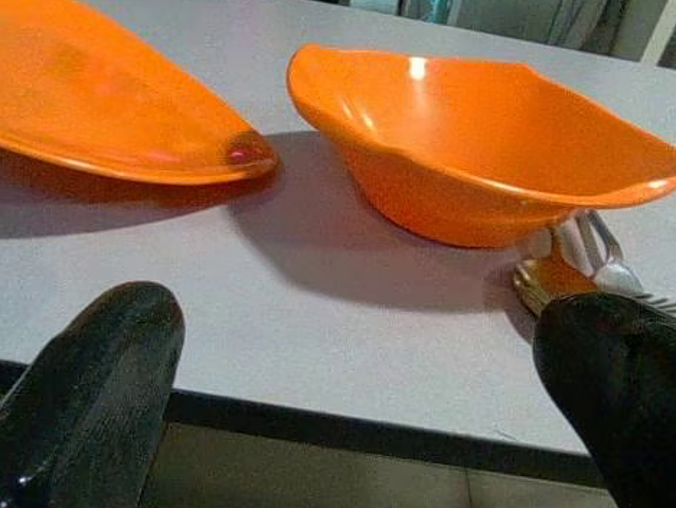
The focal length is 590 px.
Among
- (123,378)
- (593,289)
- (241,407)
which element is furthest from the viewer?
(593,289)

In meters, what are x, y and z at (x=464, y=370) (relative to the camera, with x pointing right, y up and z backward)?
(0.044, -0.041, -0.203)

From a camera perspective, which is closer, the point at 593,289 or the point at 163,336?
the point at 163,336

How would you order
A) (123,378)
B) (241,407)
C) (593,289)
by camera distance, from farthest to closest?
(593,289) > (241,407) > (123,378)

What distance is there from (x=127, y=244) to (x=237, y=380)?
84 mm

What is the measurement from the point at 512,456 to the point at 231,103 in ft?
0.92

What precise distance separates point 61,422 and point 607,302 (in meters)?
0.07

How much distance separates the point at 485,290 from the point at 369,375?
0.07 meters

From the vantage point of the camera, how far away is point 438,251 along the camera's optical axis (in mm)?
264

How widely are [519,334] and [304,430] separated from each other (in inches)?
3.69

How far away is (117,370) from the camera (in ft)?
0.23

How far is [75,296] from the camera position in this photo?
0.20 m

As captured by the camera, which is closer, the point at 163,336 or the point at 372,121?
the point at 163,336

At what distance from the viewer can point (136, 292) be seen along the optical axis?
87mm

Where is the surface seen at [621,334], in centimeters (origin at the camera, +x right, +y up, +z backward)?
(3.9, -1.1, -8.0)

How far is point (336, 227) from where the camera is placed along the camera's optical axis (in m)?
0.27

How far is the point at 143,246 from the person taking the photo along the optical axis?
0.23 m

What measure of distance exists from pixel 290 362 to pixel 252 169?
0.12 metres

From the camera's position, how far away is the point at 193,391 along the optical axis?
17.7cm

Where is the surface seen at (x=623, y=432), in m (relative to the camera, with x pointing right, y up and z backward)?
(0.039, -0.024, -0.080)

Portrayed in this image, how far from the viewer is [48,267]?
0.690 feet

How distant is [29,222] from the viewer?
0.759 feet

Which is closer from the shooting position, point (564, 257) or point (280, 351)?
point (280, 351)
